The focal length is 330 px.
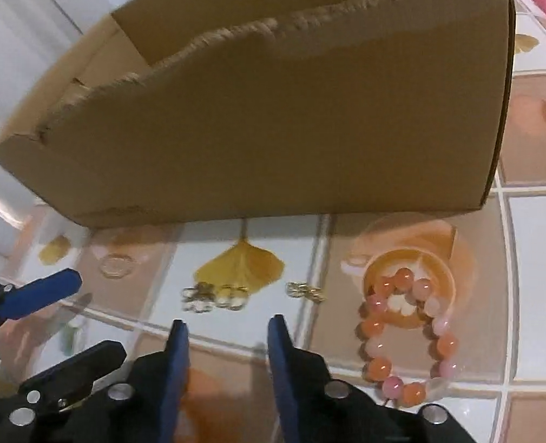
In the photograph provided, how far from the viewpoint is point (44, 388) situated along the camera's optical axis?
0.099 meters

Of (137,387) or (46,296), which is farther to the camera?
(46,296)

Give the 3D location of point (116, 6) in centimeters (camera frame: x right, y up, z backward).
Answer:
(-69.5, 105.9, -122.3)

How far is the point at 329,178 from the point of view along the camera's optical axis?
15.0 centimetres

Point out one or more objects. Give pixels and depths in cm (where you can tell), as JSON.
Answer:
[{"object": "open cardboard box", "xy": [283, 118], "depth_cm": 12.4}, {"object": "clear ring", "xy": [116, 265]}]

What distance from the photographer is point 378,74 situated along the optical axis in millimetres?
99

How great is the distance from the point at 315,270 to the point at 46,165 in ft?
0.560

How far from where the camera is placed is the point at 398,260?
14.9cm

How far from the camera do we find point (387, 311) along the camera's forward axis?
0.136m

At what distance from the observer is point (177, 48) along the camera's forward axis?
31.7 centimetres

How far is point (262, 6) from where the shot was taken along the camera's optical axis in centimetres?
26.8

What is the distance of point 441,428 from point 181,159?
5.83 inches

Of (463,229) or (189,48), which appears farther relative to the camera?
(463,229)

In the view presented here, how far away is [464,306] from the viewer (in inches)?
4.94

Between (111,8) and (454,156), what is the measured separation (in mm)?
1689

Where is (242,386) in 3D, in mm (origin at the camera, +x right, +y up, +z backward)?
(-12, -75, -139)

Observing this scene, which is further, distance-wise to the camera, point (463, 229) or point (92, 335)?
point (92, 335)

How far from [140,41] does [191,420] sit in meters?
0.361
